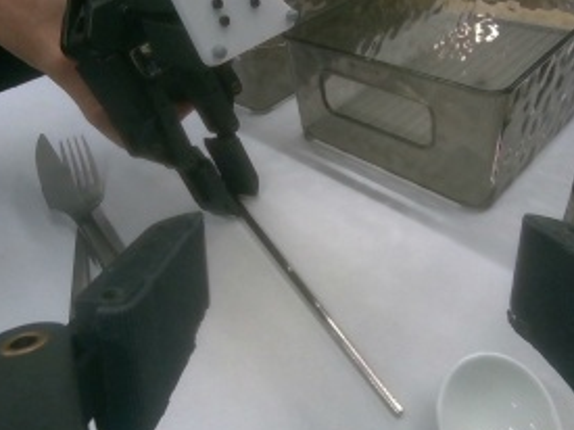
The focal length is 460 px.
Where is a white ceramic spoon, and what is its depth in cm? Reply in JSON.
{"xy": [499, 414], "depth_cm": 16.7}
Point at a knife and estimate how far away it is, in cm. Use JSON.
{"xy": [49, 172], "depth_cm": 31.9}
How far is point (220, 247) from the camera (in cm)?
26.5
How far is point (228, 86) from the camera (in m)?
0.261
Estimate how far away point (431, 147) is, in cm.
25.3
